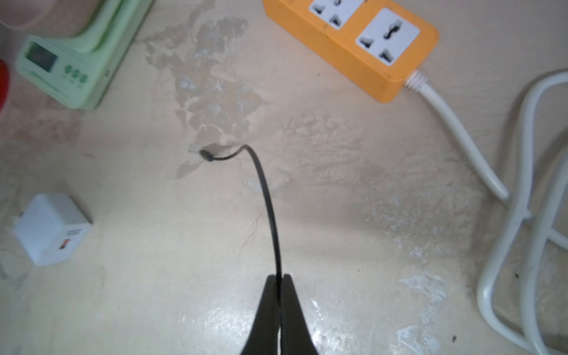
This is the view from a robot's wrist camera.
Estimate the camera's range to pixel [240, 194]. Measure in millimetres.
approx. 196 mm
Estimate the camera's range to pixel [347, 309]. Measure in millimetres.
approx. 166 mm
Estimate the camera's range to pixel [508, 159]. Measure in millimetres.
approx. 156 mm
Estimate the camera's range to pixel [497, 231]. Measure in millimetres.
approx. 152 mm
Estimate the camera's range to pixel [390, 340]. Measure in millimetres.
approx. 157 mm
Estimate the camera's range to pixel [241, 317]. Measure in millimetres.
approx. 182 mm
